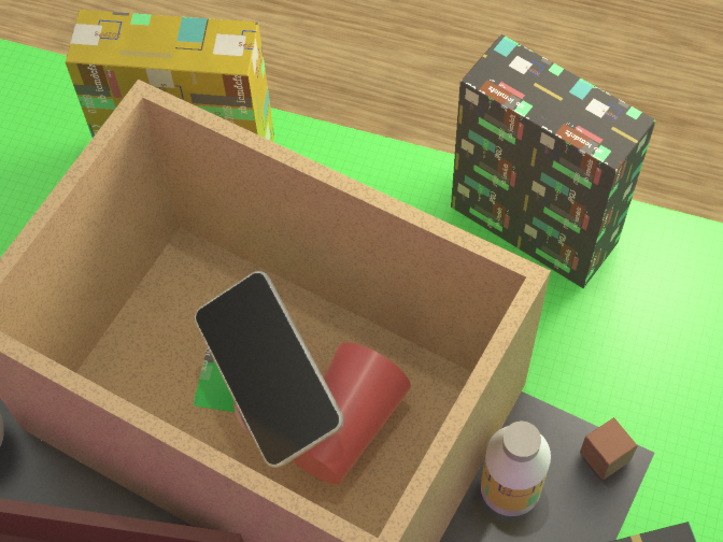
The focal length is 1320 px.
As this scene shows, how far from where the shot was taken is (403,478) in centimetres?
116.1

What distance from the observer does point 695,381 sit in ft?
3.945

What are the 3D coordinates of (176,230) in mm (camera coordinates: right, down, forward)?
(-180, -39, 1283)

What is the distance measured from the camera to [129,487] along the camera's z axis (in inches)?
45.45

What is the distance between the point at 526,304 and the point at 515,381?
0.145 meters

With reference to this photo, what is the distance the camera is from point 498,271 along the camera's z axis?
1023 millimetres

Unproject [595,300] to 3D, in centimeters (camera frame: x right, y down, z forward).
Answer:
(21.9, 2.8, 124.3)

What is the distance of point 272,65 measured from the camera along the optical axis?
2.534m

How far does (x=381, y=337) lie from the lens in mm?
1225

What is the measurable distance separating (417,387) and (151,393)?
244mm

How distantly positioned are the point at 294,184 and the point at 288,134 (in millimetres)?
266

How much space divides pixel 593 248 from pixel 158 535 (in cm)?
45.3

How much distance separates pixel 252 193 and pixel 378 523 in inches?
12.03

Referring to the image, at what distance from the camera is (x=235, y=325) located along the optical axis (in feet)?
3.668

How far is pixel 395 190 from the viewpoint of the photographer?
130.4 cm

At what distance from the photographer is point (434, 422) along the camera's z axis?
1.185 m

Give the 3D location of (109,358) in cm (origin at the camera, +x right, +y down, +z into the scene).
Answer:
(-23.5, 8.2, 122.1)
